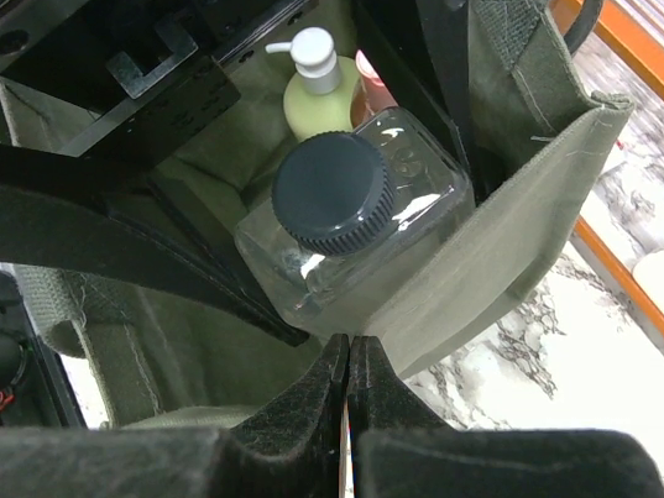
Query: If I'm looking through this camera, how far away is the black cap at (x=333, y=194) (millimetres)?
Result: 137 mm
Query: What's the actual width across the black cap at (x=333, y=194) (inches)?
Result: 1.4 in
